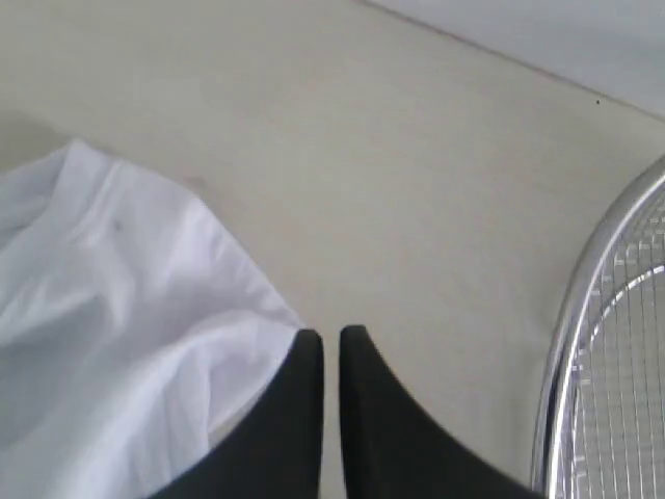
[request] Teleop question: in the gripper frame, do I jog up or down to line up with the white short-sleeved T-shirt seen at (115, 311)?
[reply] Down
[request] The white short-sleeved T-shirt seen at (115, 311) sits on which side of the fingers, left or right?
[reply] Left
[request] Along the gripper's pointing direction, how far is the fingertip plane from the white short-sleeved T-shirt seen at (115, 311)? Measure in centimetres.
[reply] 8 centimetres
